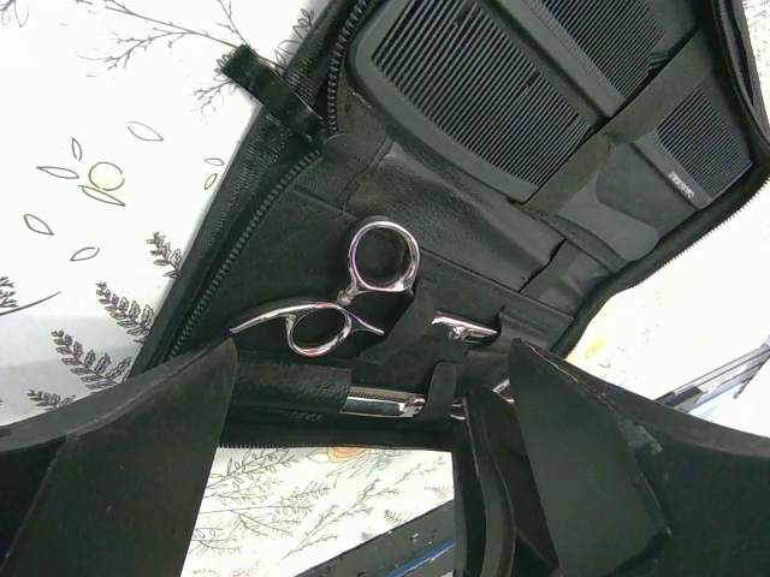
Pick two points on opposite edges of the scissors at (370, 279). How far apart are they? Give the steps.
True span ≈ 5.5 cm
Edges: (288, 345), (416, 243)
Span in the image = √((416 − 288)² + (345 − 243)²) = 164 px
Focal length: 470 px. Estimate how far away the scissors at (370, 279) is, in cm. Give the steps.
Distance from the camera = focal length × true span ÷ span in the image = 470 × 5.5 ÷ 164 = 15.8 cm
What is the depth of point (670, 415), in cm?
8.7
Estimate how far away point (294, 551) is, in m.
0.258
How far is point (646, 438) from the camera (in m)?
0.075
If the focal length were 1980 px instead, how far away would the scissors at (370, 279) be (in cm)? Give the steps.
Distance from the camera = focal length × true span ÷ span in the image = 1980 × 5.5 ÷ 164 = 66.4 cm
